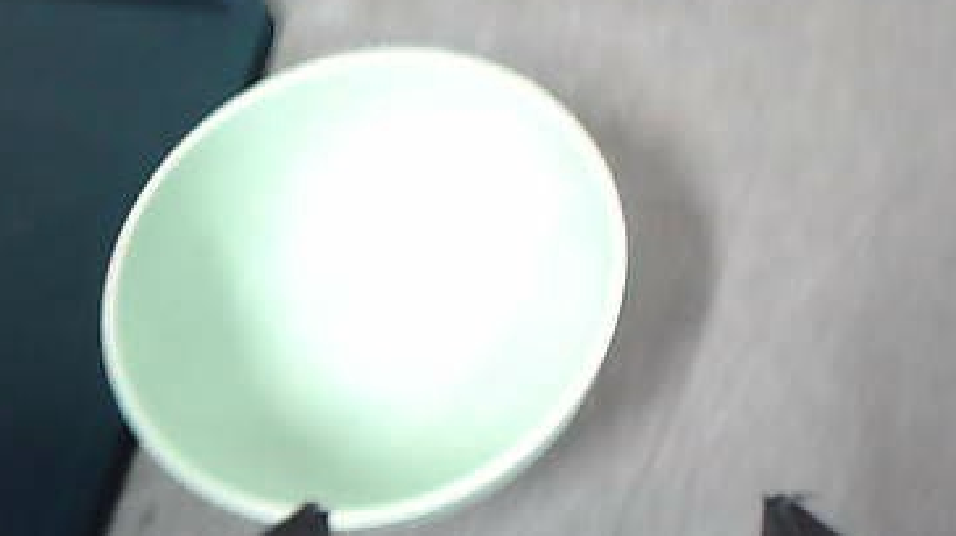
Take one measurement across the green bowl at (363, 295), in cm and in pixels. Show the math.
True size ≈ 13.4 cm
Edge pixels: (106, 287), (623, 287)
Size in the image = 623 - 106 = 517 px
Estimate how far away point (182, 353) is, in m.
0.324
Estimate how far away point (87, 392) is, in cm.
35.4
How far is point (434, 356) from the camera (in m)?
0.354
